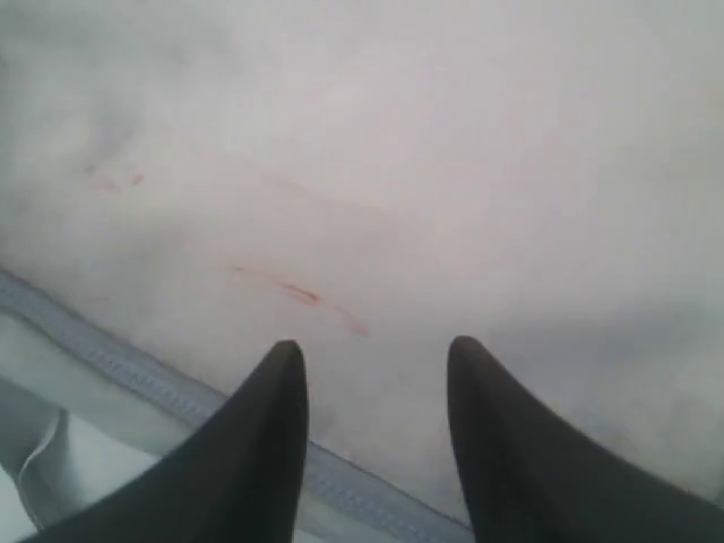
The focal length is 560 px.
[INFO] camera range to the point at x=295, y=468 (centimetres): 11
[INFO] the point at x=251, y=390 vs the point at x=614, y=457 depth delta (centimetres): 2
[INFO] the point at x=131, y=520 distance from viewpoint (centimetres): 6
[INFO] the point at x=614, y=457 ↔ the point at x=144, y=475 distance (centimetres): 6
